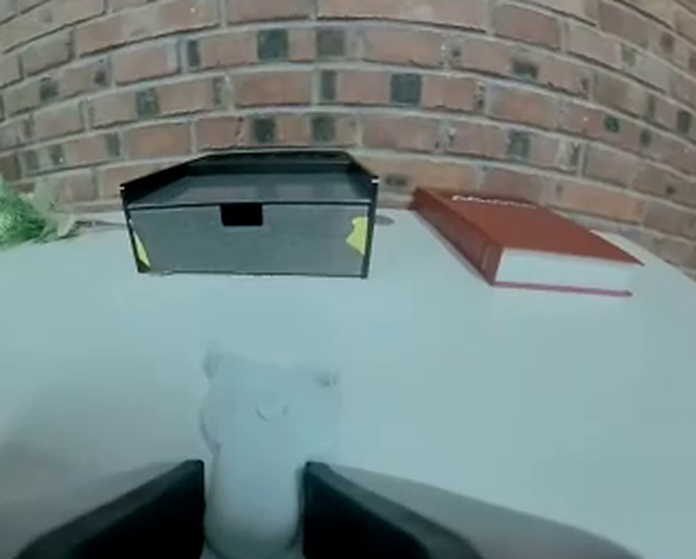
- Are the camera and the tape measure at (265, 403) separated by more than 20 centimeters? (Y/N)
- N
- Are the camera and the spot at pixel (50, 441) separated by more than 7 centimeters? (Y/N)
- Y
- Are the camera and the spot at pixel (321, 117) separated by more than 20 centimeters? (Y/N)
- Y
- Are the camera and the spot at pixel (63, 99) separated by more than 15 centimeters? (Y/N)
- Y
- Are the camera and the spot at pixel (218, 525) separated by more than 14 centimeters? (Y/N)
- N
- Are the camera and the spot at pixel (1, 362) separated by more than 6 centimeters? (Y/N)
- Y
